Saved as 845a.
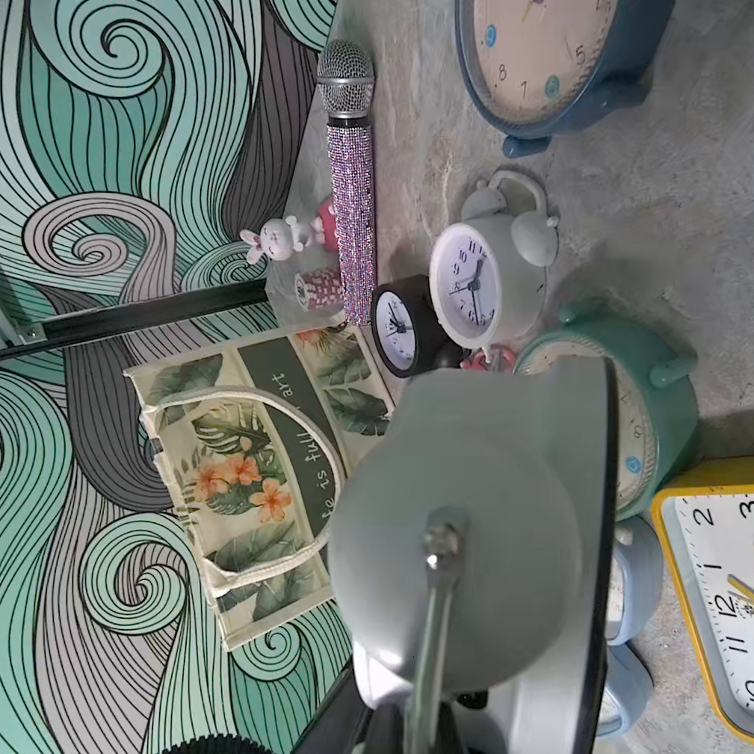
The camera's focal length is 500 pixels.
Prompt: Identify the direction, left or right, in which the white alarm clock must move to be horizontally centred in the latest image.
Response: left

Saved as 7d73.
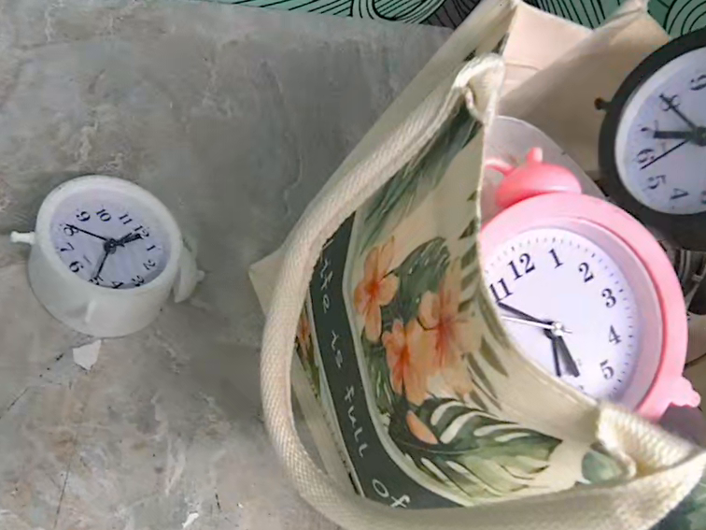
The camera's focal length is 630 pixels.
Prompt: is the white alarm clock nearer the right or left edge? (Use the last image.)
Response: left

